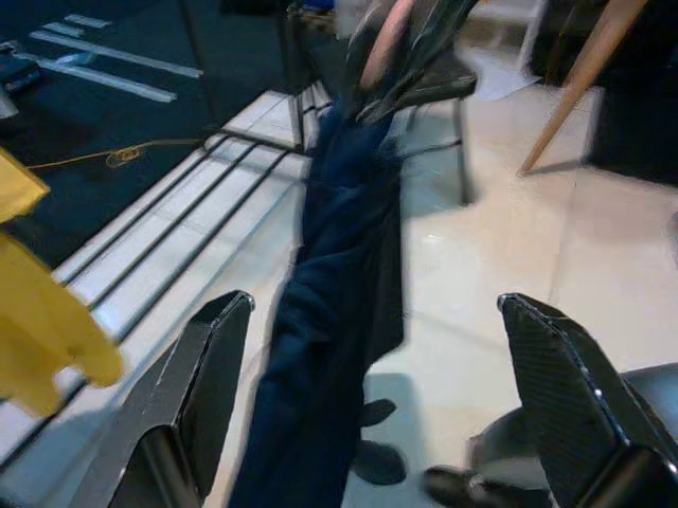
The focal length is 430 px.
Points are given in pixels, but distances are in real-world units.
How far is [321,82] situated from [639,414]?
107.4 centimetres

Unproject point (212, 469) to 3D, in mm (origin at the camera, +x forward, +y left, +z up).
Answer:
(78, 24, -40)

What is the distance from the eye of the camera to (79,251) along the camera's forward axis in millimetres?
1107

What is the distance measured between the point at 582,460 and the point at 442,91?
99.7cm

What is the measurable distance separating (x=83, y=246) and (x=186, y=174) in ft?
1.202

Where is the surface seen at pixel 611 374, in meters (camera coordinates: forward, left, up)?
(0.075, -0.048, -0.022)

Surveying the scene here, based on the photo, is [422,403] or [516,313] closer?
[516,313]

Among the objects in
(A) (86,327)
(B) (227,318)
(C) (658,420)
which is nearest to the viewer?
(C) (658,420)

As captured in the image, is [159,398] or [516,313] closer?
[159,398]

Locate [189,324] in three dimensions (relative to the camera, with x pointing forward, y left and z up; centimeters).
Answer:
(9.1, 3.2, -1.5)

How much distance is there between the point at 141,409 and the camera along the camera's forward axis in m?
0.069

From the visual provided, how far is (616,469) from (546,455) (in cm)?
2.2

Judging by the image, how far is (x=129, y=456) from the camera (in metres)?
0.062

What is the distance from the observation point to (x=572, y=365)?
79 millimetres

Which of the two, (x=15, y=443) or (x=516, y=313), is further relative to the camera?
(x=15, y=443)

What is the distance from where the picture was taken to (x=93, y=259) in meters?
1.086

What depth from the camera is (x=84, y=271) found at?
3.491 feet

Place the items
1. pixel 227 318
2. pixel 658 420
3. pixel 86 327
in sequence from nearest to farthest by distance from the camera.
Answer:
pixel 658 420 < pixel 227 318 < pixel 86 327

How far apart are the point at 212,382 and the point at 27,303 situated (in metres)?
0.621

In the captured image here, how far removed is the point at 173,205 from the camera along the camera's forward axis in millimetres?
1237

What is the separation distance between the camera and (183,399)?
0.071 meters

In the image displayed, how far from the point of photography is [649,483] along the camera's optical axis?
0.214 feet

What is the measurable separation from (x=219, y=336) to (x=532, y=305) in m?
0.072
